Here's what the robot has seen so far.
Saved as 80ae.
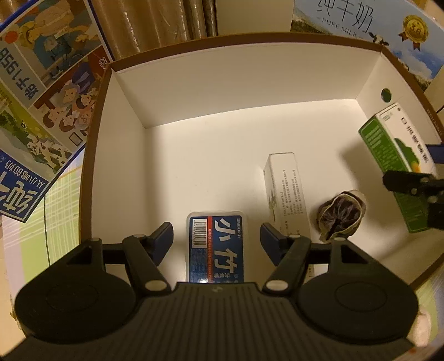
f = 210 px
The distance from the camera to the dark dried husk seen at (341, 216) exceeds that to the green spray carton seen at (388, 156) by 0.03 m.
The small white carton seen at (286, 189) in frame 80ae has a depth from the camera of 0.18 m.
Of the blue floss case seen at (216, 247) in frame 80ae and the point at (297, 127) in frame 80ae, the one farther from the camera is the point at (297, 127) in frame 80ae.
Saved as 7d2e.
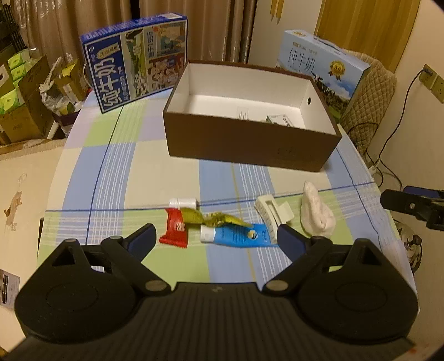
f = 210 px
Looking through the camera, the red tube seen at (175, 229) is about 0.32 m away.
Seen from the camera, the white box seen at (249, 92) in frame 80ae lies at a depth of 0.24 m.
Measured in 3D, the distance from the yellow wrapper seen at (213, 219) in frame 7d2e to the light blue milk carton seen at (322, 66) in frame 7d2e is 0.53 m.
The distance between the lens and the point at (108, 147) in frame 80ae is 0.16 m.
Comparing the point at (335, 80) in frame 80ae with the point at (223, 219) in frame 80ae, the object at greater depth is the point at (335, 80) in frame 80ae.
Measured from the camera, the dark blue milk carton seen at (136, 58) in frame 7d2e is 0.45 m away.
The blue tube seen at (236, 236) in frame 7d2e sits 0.34 m from the camera.
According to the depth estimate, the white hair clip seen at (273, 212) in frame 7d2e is 0.36 m from the camera.
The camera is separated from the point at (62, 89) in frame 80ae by 0.18 m.
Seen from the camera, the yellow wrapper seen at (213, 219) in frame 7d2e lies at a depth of 0.31 m.
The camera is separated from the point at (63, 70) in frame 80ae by 0.17 m.
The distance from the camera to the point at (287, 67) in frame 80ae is 0.21 m.
